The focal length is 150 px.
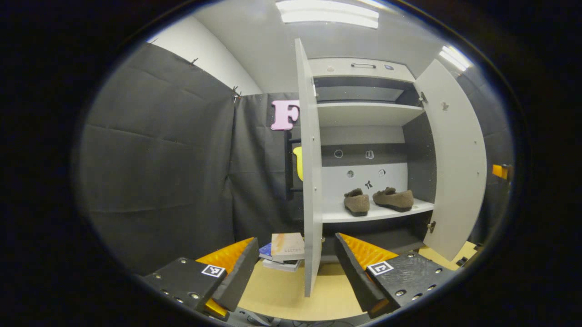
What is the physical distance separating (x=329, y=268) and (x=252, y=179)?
2.800 ft

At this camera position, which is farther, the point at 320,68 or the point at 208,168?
the point at 208,168

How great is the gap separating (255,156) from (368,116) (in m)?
0.84

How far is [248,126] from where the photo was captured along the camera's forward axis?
3.812 feet

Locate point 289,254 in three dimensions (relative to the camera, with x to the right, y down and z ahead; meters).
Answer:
(-0.007, 0.517, 0.615)

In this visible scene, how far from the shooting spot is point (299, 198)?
1025 millimetres

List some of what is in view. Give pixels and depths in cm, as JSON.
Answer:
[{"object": "shoe cabinet", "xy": [363, 72], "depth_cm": 45.2}]

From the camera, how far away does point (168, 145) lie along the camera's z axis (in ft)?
1.96

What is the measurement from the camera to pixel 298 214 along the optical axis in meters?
1.02

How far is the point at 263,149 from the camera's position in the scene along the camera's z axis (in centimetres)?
110.4

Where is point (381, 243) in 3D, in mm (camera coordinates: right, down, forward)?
(375, 369, 436)

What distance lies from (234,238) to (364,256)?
1.24m

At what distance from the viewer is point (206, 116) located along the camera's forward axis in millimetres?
911

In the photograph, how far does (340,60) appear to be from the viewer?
0.49 m

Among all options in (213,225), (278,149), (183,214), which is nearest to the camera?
(183,214)

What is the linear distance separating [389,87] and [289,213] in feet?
3.60

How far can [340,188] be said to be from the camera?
28.02 inches

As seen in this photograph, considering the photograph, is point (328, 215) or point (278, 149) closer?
point (328, 215)
